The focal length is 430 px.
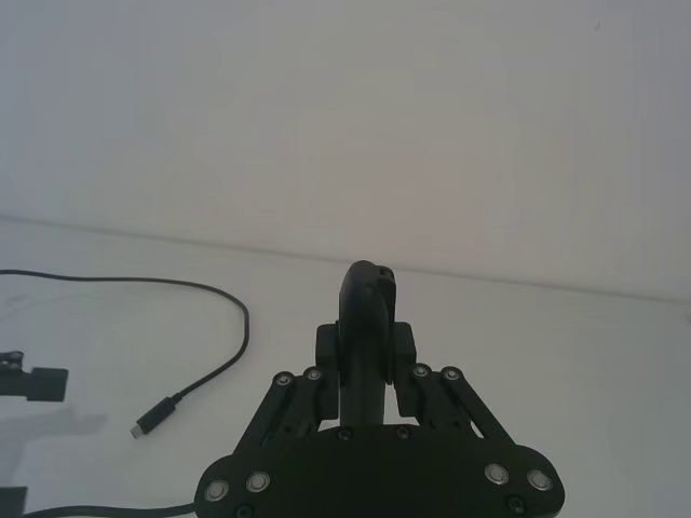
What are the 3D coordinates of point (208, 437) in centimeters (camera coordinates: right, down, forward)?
(-9.5, 12.2, 28.8)

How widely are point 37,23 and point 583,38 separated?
64.0cm

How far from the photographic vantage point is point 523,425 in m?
0.298

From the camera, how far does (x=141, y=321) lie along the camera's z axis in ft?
1.361

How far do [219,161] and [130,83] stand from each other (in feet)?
0.482

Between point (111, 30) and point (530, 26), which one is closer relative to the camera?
point (530, 26)

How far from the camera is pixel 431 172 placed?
0.511m

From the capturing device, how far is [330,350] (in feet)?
0.521

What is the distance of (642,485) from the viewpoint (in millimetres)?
257

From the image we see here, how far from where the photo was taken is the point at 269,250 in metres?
0.613

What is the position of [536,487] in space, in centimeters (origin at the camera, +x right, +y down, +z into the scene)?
(4.4, 5.3, 9.7)

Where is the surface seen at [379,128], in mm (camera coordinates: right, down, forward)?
(38, -154, 500)

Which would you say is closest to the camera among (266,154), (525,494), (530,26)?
(525,494)

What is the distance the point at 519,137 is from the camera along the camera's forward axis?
1.549 ft

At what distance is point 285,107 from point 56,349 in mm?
350

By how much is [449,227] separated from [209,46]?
14.28 inches

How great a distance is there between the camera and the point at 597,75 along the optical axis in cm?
43.0

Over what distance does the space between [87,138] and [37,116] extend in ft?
0.259

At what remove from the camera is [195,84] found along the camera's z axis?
0.523 m

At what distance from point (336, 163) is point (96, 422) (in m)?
0.370

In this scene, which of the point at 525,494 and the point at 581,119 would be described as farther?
the point at 581,119

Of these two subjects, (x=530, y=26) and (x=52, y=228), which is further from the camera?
(x=52, y=228)

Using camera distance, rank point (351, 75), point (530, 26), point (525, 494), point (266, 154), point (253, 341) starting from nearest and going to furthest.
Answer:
point (525, 494) → point (253, 341) → point (530, 26) → point (351, 75) → point (266, 154)
